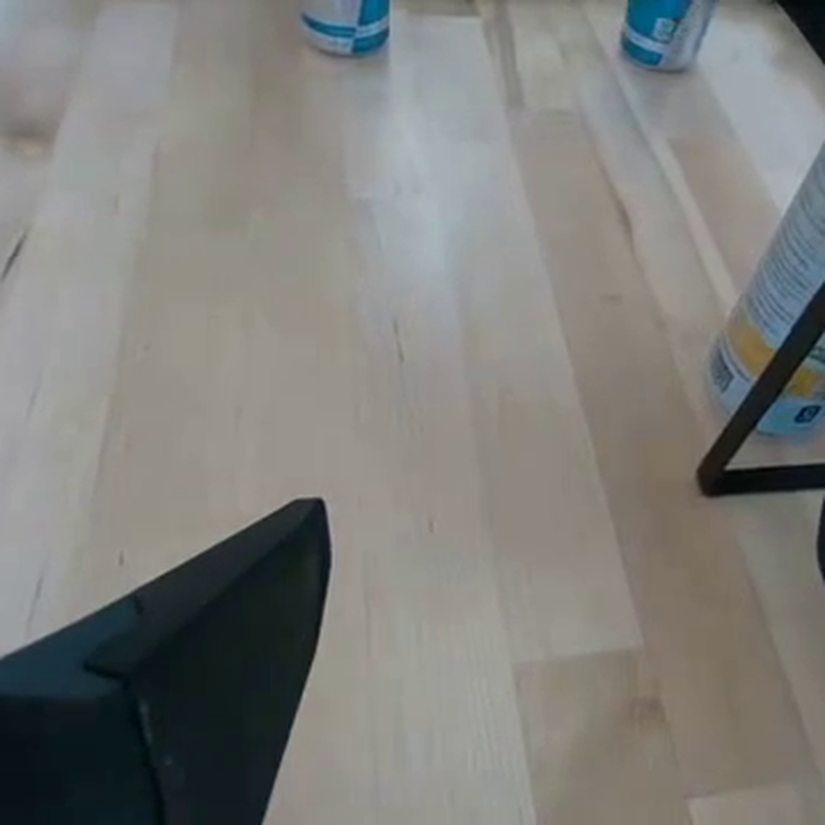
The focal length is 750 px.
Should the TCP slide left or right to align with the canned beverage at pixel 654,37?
right

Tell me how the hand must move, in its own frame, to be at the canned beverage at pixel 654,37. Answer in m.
0.087 m to the right, 0.110 m up, 0.420 m forward

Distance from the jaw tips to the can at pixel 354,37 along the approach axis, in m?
0.388 m

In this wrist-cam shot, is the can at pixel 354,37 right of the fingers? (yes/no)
no

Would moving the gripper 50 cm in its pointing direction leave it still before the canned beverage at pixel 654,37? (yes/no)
no

